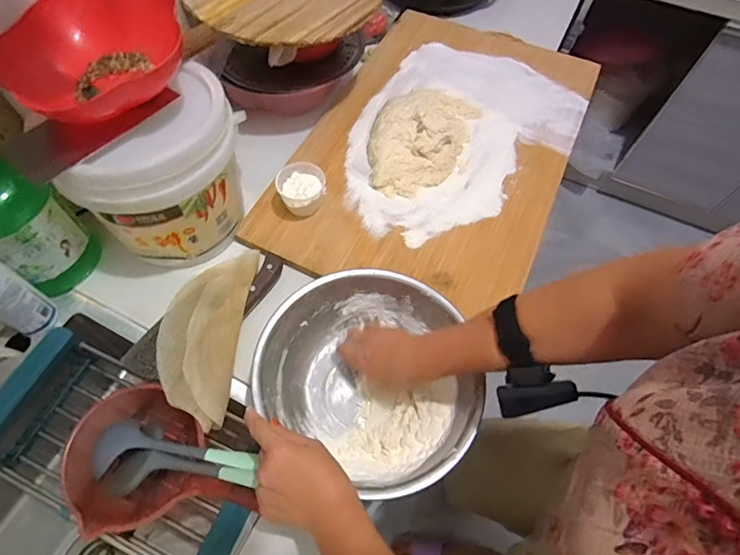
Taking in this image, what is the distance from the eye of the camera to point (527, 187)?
0.77 meters

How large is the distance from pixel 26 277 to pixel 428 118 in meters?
0.65

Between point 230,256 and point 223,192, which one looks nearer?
point 223,192

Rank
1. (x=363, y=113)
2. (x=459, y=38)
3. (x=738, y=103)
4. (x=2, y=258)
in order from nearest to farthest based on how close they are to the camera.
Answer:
(x=2, y=258), (x=363, y=113), (x=459, y=38), (x=738, y=103)

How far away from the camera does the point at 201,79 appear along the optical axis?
22.37 inches

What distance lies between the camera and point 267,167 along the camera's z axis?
823 mm

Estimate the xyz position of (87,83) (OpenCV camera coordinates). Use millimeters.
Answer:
(-350, -241, 535)

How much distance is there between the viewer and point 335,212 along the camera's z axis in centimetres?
71.8

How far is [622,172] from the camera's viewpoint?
177.5cm

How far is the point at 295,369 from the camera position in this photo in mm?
601

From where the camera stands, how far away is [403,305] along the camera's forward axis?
614 millimetres

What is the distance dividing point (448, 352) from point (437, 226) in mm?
292

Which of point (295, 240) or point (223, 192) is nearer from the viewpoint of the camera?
point (223, 192)

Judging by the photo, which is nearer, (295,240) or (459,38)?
(295,240)

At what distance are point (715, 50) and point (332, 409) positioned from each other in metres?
1.47

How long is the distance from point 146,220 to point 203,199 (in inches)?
2.88

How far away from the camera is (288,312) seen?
0.56 meters

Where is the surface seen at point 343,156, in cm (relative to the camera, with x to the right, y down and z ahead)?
(-4.8, -21.8, 80.0)

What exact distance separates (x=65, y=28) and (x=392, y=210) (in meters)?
0.49

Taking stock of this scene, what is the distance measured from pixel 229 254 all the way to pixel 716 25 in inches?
60.08

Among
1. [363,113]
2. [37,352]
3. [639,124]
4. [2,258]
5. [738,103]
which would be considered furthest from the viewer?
[639,124]

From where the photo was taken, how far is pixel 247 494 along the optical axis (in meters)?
0.52

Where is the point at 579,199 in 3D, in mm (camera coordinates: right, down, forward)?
(874, -329, 1911)
